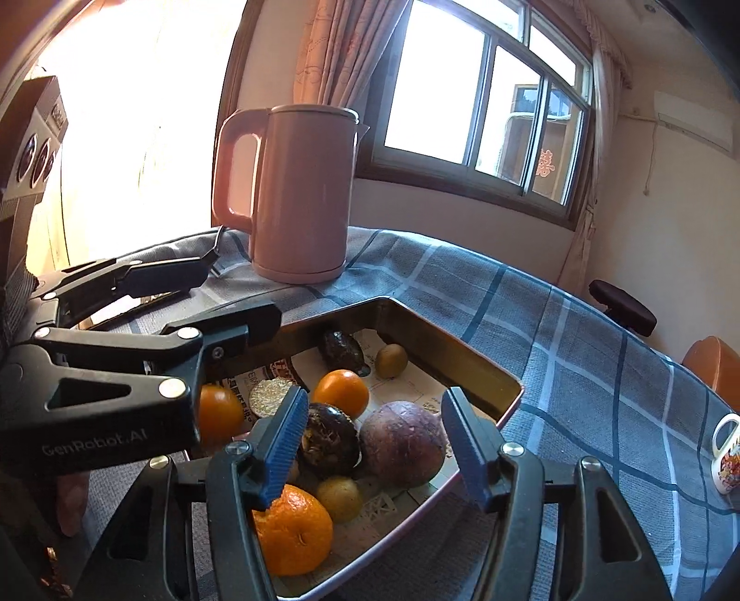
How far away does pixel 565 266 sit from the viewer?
6.247ft

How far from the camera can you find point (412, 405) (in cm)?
15.3

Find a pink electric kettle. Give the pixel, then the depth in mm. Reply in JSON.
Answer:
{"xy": [296, 194], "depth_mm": 315}

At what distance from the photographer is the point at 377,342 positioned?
0.860ft

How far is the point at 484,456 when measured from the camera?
0.229 ft

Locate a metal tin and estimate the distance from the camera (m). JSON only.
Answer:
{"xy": [481, 370], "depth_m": 0.203}

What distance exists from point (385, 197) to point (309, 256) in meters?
0.895

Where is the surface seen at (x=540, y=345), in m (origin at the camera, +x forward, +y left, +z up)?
(0.292, -0.198, -0.032)

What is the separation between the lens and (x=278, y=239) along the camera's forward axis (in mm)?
336

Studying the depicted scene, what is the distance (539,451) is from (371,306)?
0.620 feet

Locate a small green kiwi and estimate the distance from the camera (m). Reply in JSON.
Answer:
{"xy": [391, 361], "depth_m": 0.222}

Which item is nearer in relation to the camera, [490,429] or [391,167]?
[490,429]

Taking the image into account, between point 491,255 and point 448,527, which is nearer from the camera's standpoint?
point 448,527

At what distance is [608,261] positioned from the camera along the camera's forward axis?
173.2cm

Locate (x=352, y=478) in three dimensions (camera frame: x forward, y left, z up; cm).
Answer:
(14.6, 1.2, -9.3)

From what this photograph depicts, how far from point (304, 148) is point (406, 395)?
290mm

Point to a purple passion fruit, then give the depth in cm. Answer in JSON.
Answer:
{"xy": [403, 442], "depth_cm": 13.0}

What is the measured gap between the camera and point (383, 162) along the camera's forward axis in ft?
3.497

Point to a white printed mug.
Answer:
(729, 456)

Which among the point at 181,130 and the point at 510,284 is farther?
the point at 181,130

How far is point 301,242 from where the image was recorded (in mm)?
341

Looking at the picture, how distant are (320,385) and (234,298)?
0.180m
